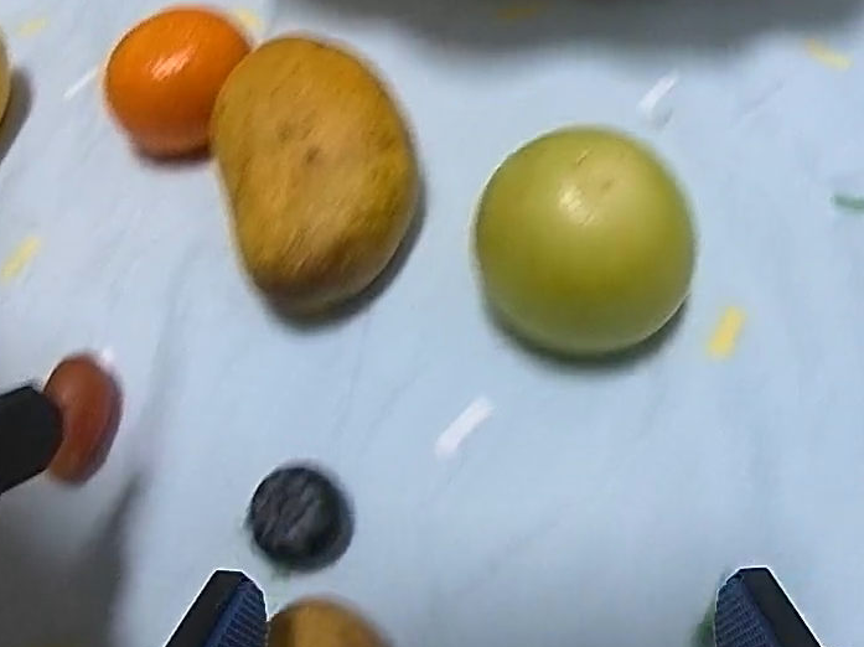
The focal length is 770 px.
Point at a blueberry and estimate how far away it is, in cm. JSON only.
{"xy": [301, 521], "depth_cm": 14.5}
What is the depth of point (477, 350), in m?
0.171
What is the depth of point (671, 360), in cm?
16.7
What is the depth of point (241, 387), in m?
0.170
